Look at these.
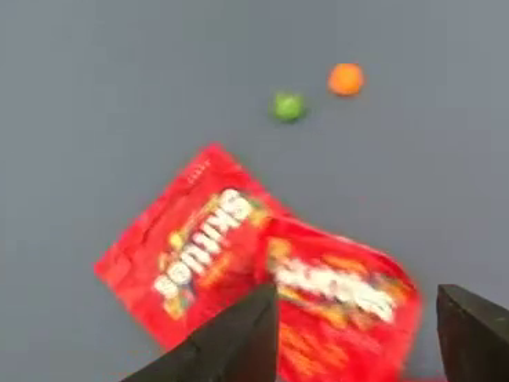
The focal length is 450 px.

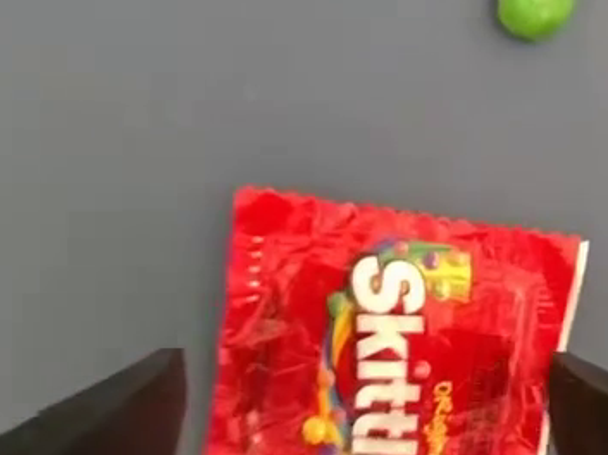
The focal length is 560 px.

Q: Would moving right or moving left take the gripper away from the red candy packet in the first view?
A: right
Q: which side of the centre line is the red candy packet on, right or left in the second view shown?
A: right
